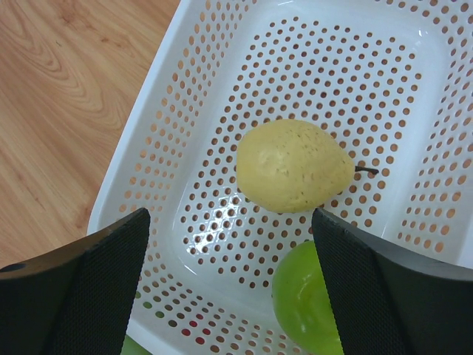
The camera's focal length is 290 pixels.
**To end up at the yellowish pear-shaped fruit @ (x=293, y=166), should the basket @ (x=375, y=70) be nudged left or right?**
left

**The yellowish pear-shaped fruit @ (x=293, y=166) is the goal: which vertical direction on screen gets the basket @ (x=375, y=70) there?**
down

**Is the yellowish pear-shaped fruit @ (x=293, y=166) narrow enough to fit in a gripper that opens to 19 cm?**
Yes

